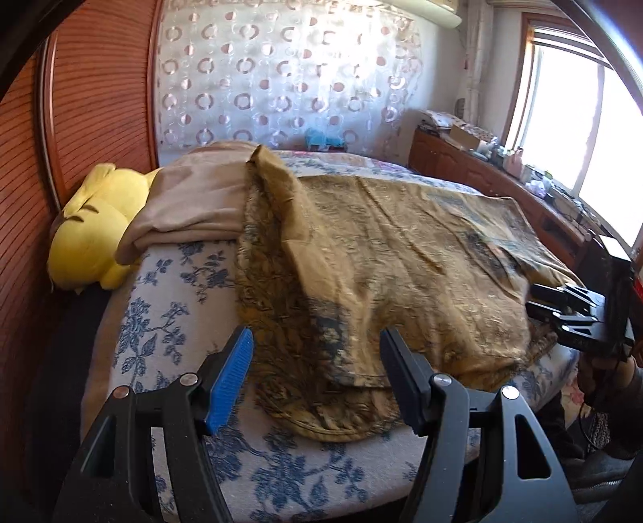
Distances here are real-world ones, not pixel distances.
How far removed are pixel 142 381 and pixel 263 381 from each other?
0.084 meters

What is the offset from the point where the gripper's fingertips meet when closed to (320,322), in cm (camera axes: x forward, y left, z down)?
(0.9, -0.3, -0.5)

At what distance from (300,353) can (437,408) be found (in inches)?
4.13

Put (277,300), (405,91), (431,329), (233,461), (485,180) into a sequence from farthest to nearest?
1. (405,91)
2. (485,180)
3. (277,300)
4. (431,329)
5. (233,461)

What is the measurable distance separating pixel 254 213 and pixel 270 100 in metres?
1.919

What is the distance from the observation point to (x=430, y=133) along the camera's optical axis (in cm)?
181.4

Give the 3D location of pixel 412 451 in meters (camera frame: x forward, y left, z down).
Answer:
(0.113, -0.059, 0.109)

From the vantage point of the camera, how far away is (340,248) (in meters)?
0.221

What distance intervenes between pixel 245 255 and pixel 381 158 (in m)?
2.262

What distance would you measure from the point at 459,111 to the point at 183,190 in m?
2.563

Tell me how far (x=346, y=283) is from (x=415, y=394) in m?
0.116

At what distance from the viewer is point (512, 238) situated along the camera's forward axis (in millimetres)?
341

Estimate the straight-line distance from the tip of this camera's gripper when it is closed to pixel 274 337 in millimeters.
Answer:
41

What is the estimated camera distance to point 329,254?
0.199 meters

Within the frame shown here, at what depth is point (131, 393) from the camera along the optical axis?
6.0 centimetres

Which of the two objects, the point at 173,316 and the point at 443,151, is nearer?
the point at 173,316

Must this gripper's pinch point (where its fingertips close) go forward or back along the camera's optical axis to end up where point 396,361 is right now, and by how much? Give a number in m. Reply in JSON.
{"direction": "back", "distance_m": 0.044}

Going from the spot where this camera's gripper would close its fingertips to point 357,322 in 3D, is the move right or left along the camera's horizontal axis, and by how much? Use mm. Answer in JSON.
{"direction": "right", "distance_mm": 27}

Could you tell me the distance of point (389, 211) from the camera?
30.8 cm

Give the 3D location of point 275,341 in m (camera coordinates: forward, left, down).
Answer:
(0.158, 0.026, 0.047)

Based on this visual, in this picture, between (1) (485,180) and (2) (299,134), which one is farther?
(2) (299,134)

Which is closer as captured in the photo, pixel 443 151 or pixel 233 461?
pixel 233 461

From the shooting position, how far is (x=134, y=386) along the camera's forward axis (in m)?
0.117

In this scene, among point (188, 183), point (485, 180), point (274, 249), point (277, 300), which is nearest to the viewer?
point (277, 300)

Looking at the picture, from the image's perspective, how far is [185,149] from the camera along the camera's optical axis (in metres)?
1.719

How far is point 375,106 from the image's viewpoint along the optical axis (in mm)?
1746

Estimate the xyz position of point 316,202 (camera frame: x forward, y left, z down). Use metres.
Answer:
(0.289, -0.002, -0.081)
